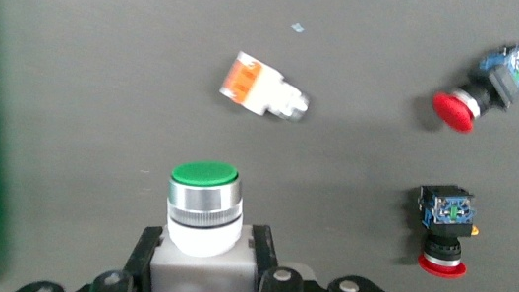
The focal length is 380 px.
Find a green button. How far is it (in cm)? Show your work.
Position in the image: (195, 174)
Opposite edges: (172, 174), (237, 174)
Apparent size = 237 − 172 = 65 px
Physical size ≈ 2.4 cm
Distance from the camera = focal length × physical size ÷ apparent size = 380 × 2.4 ÷ 65 = 14.0 cm
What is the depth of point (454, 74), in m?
0.32
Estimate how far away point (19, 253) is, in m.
0.36
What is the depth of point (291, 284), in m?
0.11
